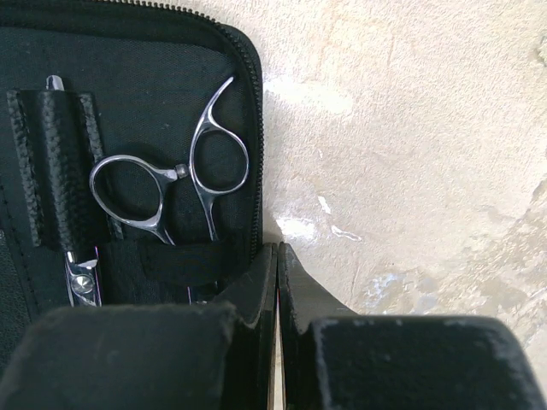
depth of the spot at (412, 159) - 15.3 cm
depth at the spot at (132, 286) - 14.3 cm
the spot at (422, 85) observed depth - 14.2 cm
closer to viewer the spot at (503, 113) vs the spot at (44, 87) - the spot at (44, 87)
distance from camera to the spot at (331, 284) - 16.7 cm
